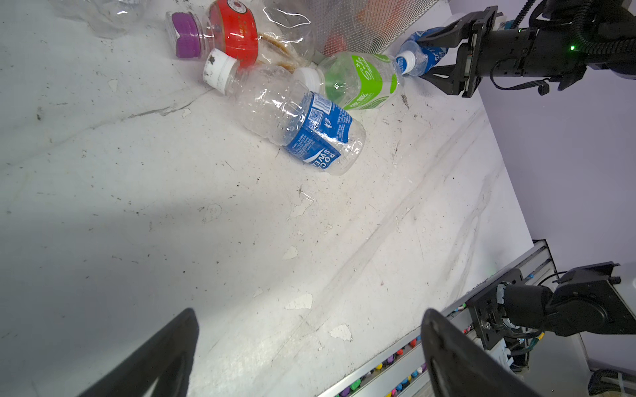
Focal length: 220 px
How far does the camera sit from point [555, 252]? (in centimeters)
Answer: It's about 56.1 cm away.
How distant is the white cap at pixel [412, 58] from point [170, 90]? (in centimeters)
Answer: It comes to 33.3 cm.
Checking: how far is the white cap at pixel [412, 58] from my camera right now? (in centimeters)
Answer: I'd say 34.3 cm.
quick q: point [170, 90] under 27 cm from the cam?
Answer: Yep.
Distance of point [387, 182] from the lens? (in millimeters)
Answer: I'd estimate 330 mm.
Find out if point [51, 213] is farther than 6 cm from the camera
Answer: Yep.
